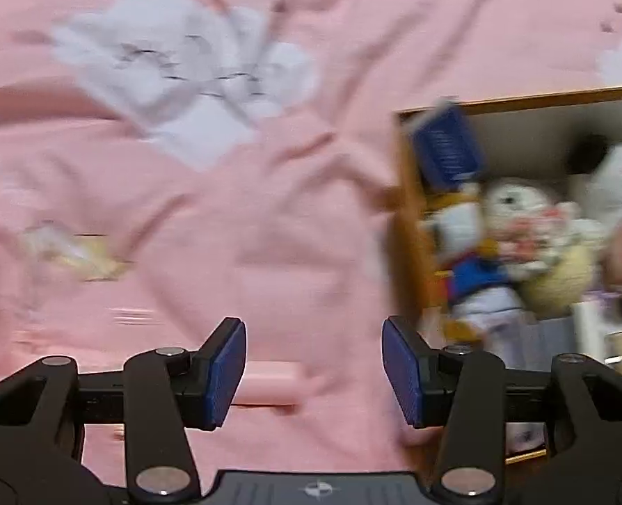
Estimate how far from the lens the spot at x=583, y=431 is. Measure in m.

0.069m.

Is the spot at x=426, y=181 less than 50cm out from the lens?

Yes.

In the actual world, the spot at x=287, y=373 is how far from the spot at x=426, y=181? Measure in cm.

15.0cm.

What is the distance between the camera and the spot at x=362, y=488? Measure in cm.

6.4cm.

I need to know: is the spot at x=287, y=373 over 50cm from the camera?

No.

